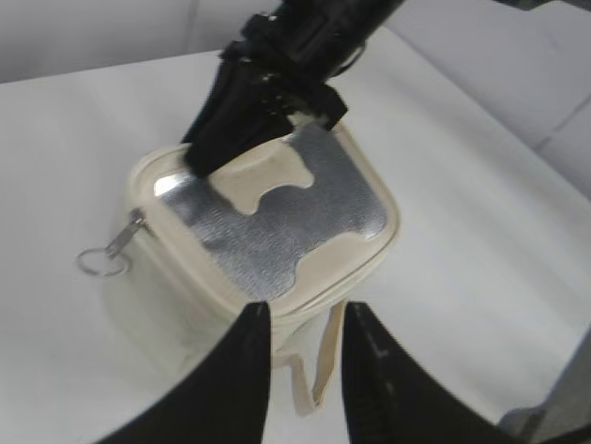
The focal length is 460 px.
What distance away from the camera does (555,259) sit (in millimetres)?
599

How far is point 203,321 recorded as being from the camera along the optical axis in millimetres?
263

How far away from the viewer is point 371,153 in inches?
24.45

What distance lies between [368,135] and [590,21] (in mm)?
366

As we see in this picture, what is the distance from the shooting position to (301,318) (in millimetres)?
262

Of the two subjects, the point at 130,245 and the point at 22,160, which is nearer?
the point at 130,245

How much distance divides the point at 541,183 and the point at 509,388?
386 mm

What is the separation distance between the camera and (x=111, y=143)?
0.483 meters

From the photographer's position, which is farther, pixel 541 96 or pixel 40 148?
pixel 541 96

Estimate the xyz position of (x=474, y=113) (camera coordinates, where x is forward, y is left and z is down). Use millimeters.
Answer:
(797, -309, -189)

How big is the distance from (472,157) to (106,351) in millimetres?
571

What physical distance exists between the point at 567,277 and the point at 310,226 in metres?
0.432

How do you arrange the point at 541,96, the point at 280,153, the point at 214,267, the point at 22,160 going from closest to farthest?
the point at 214,267
the point at 280,153
the point at 22,160
the point at 541,96

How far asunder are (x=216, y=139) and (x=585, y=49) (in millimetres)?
649

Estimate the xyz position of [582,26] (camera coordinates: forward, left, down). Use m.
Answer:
(0.673, -0.420, -0.286)

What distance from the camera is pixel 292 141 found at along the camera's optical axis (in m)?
0.353

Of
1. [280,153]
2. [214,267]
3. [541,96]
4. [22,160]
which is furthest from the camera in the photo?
[541,96]

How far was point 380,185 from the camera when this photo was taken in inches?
14.23

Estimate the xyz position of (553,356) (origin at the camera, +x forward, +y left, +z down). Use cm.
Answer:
(48.8, -26.8, 13.9)

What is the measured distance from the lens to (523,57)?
74.9 cm

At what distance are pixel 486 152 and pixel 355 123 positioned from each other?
0.224 metres

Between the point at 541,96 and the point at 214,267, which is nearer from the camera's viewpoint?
the point at 214,267

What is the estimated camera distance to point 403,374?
0.275 feet
